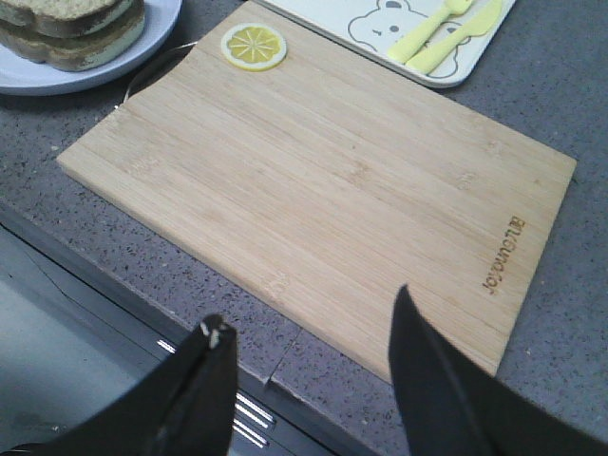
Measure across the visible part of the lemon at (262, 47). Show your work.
Real size ≈ 5.6 cm
Edge pixels: (221, 47), (286, 47)
Size in pixels = 286 − 221 = 65 px
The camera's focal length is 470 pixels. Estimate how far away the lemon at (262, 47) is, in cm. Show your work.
Distance = focal length × real size ÷ size in pixels = 470 × 5.6 ÷ 65 = 40.5 cm
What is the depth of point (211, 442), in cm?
8.4
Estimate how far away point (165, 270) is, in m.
0.319
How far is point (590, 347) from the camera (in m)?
0.321
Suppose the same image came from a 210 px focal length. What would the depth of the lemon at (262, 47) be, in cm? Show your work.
Distance = focal length × real size ÷ size in pixels = 210 × 5.6 ÷ 65 = 18.1 cm
